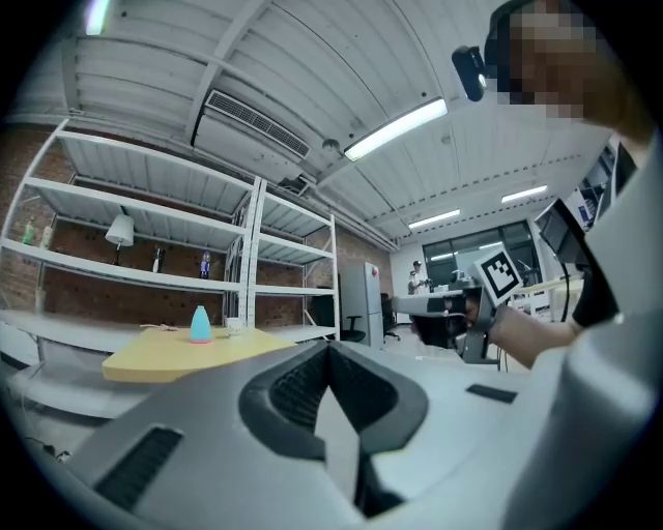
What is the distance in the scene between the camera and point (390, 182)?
2.597 meters

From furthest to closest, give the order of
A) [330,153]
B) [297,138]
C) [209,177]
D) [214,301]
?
[330,153] > [297,138] > [214,301] > [209,177]

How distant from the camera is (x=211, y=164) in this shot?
1496 mm

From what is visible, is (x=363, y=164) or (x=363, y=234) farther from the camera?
(x=363, y=234)

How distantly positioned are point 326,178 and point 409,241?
3.959m

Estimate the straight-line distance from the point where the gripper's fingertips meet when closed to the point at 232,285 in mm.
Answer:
1095

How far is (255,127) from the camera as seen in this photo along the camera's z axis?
122.4cm

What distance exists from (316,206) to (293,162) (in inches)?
34.93

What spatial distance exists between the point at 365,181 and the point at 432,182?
136.1 cm

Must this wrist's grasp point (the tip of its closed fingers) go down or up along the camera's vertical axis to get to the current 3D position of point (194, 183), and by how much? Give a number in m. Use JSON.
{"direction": "up", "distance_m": 0.754}

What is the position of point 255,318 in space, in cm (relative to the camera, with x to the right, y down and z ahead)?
(-87.1, 62.1, 163.8)

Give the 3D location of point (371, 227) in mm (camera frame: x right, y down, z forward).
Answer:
(914, -851, 3464)

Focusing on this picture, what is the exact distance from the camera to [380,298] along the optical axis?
9.059 feet

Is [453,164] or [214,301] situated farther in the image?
[453,164]

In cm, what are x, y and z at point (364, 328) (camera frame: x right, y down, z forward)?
(51.5, 101.8, 233.4)

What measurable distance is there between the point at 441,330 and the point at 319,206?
2.648m

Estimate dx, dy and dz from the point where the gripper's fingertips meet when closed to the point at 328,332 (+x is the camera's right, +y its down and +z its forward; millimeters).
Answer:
(-34, 657, 1427)

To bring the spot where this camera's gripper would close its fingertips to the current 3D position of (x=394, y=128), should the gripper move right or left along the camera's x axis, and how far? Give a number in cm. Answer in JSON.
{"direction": "right", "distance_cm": 64.2}

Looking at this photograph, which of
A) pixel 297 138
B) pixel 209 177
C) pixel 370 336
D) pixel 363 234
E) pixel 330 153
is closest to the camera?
pixel 209 177

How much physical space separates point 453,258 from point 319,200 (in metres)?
4.479

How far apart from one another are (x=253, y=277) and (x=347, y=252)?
2.471m

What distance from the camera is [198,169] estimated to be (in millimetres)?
859

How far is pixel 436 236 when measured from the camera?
4.514 metres

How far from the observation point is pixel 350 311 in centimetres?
256.3

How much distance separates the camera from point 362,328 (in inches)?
92.58

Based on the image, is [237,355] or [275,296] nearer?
[237,355]

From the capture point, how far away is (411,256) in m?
4.929
